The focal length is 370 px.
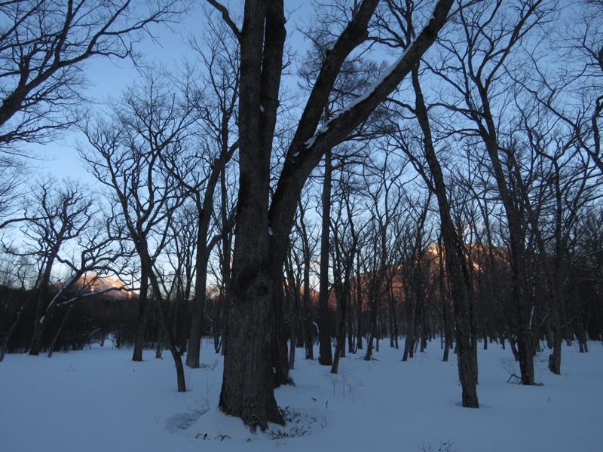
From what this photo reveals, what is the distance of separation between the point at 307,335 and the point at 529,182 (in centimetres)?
1195

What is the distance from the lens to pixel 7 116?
20.2 ft

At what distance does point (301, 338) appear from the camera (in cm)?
3067

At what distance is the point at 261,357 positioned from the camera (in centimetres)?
434

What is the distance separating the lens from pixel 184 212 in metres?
21.7

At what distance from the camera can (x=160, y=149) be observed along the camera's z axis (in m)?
9.58

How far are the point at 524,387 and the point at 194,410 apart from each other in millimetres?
7540

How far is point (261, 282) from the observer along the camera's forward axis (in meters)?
4.38

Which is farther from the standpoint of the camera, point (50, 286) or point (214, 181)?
point (50, 286)

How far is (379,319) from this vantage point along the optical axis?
31984 millimetres

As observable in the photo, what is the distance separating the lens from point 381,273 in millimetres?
18500

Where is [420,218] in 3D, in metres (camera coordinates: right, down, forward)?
(6.01, -0.36, 18.67)

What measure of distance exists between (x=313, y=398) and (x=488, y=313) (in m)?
30.8

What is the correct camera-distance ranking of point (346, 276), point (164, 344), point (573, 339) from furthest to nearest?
1. point (573, 339)
2. point (164, 344)
3. point (346, 276)

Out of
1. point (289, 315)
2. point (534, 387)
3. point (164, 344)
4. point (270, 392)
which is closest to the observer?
point (270, 392)

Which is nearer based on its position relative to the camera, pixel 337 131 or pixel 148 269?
pixel 337 131

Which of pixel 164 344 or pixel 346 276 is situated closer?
pixel 346 276

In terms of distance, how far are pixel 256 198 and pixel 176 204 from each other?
8328 millimetres

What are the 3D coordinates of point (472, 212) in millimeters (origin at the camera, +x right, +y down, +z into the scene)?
(9182, -747, 19750)

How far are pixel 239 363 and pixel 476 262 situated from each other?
87.5 feet

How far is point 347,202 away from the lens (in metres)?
12.9

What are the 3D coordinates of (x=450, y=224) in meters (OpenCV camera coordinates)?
(2.67, -0.03, 6.62)

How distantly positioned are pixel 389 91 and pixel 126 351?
90.1 feet
